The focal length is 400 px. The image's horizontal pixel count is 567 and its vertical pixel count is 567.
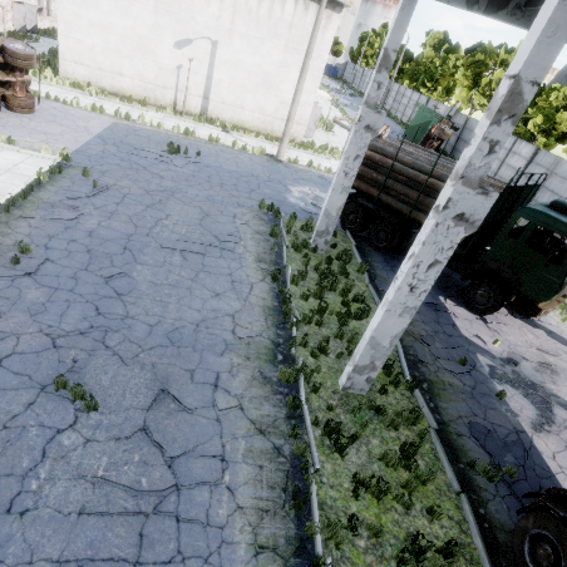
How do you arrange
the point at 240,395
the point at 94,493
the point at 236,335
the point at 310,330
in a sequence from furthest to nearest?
the point at 310,330
the point at 236,335
the point at 240,395
the point at 94,493

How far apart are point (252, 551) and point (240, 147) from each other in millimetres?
22461

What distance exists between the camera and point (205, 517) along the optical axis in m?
5.73

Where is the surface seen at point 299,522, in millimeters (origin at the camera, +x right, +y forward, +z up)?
(246, 6193, -3883)

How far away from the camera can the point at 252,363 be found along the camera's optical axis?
908cm

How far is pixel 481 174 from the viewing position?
6824 millimetres

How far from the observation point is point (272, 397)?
27.5 feet

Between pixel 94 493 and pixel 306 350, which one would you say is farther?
pixel 306 350

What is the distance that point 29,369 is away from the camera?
702cm

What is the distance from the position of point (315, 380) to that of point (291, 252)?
6.34 meters

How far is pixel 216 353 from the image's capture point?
29.5ft

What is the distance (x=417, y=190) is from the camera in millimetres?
15455

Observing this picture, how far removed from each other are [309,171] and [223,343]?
1729 cm

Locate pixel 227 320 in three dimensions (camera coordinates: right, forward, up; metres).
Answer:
(-1.46, 10.15, -0.98)

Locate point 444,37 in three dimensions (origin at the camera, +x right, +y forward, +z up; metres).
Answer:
(22.32, 63.66, 34.44)

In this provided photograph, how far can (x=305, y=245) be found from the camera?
15.1m

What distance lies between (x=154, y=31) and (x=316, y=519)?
28333mm

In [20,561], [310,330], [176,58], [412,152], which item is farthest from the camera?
[176,58]

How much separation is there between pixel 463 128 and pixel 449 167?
30.5m

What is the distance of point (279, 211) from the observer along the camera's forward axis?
16821mm

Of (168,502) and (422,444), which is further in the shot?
(422,444)

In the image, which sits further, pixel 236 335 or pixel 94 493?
pixel 236 335

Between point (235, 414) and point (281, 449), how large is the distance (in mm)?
1122
